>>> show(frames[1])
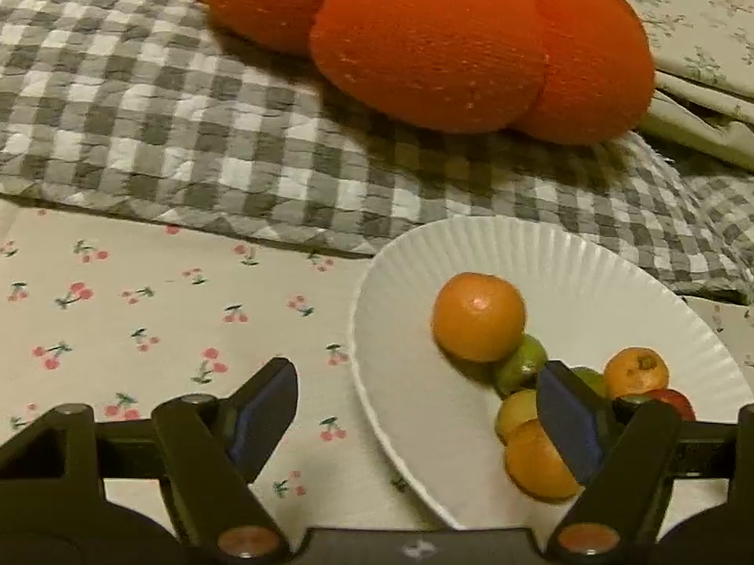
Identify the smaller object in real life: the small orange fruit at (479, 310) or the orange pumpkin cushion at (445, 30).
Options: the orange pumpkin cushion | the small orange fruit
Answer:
the small orange fruit
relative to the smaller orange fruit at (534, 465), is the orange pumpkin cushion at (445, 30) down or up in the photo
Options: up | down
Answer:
up
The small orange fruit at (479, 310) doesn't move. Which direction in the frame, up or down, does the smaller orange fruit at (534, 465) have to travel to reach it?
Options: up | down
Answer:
up
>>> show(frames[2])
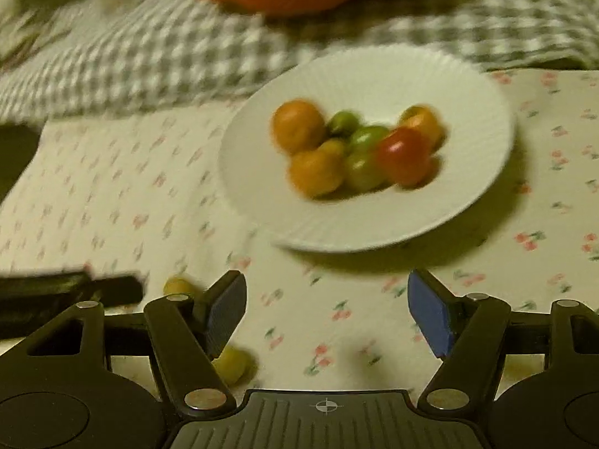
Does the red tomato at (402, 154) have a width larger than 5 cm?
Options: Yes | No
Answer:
No
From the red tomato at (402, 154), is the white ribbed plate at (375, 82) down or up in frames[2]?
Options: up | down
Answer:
up
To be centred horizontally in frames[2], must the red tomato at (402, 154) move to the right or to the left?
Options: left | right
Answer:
left
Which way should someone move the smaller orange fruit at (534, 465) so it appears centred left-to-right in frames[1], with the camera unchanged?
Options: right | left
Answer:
left
